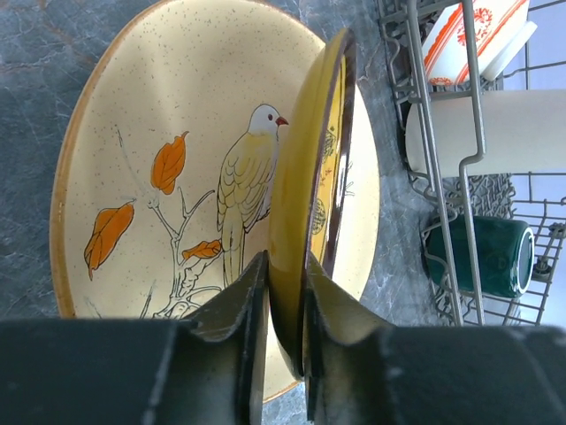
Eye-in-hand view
- If this photo were printed across a two-page spread, which page would the dish rack at pixel (411, 17) be on, right or left?
- right
- Where should a robot be, right or left of the dish rack at pixel (411, 17), to pull it away from the side edge of the picture it's nearest?
- left
